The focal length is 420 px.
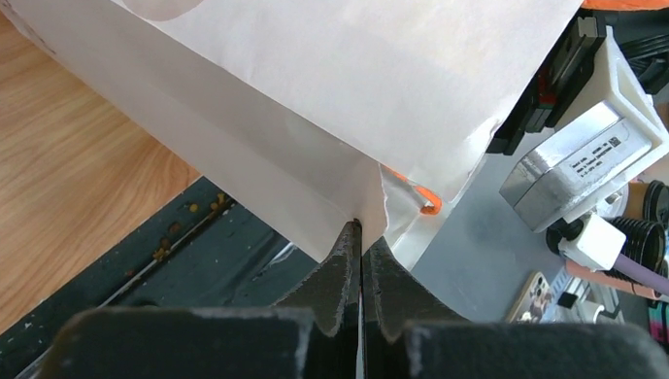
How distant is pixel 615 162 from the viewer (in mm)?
142

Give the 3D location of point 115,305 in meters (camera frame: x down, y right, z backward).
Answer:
(0.086, -0.162, -0.325)

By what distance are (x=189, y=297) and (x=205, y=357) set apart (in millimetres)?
337

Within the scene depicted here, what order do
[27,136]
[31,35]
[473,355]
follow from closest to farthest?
[473,355] → [31,35] → [27,136]

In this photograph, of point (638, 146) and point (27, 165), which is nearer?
point (638, 146)

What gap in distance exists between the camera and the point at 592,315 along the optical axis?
704 mm

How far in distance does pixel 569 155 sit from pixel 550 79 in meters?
0.05

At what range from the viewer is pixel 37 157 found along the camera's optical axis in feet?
0.92

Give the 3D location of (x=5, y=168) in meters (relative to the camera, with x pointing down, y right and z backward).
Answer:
(-0.013, -0.203, -0.272)

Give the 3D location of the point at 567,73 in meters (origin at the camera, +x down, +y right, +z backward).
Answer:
(-0.049, 0.099, -0.169)

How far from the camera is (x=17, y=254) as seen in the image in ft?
0.93

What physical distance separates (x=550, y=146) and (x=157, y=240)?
30.0 centimetres

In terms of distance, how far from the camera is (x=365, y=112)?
0.386ft

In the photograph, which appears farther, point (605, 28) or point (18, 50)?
point (18, 50)

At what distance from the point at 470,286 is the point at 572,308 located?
10.51 inches

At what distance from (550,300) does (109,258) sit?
24.40 inches

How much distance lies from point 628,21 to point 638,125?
0.175 feet

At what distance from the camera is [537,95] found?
0.19 meters

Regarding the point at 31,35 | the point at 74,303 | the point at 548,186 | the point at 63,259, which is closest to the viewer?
the point at 548,186

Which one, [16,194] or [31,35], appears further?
[16,194]

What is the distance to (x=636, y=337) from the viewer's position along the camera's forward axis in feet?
0.10

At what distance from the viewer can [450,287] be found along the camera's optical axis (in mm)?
523

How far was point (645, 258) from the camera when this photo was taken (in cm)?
53.5
